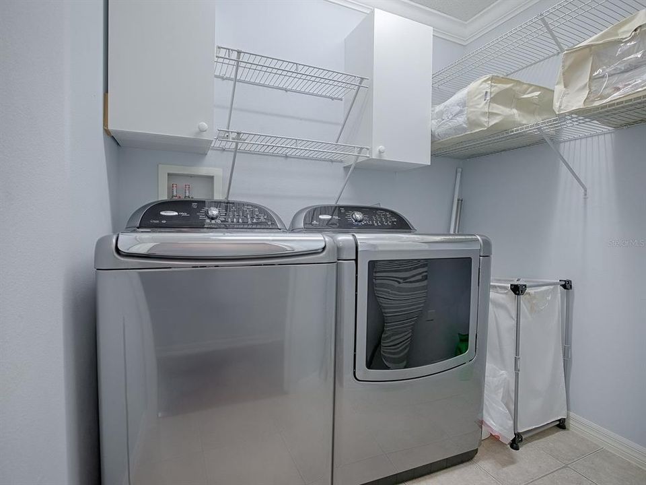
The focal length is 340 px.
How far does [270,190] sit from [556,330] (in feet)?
5.90

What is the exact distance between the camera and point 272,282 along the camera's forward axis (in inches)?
46.9

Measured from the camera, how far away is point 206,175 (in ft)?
6.01

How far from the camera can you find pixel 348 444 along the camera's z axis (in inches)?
53.0

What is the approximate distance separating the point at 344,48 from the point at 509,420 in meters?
2.34

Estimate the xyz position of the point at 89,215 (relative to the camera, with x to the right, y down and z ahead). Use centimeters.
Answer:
(-77, -9, 113)

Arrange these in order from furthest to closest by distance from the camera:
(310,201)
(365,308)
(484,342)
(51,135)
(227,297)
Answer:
(310,201) → (484,342) → (365,308) → (227,297) → (51,135)

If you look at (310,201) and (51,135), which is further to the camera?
(310,201)

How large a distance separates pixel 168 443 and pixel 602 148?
238cm

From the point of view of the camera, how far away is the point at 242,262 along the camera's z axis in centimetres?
114

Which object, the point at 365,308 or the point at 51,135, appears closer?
the point at 51,135

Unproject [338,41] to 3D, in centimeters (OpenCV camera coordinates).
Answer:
(10, -127, 216)

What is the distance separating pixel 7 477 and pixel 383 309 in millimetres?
1152

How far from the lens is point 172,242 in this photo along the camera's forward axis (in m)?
1.05

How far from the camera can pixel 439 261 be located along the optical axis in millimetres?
1492

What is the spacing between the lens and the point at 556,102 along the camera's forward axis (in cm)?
153

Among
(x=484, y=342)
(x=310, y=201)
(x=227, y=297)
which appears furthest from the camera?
(x=310, y=201)

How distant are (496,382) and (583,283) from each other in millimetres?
738

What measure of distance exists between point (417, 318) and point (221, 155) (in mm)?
1330

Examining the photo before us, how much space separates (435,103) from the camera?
103 inches

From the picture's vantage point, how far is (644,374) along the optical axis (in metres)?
1.64

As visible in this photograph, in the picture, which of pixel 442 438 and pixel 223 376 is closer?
pixel 223 376

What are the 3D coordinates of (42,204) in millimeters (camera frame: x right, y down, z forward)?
(-669, -91, 814)
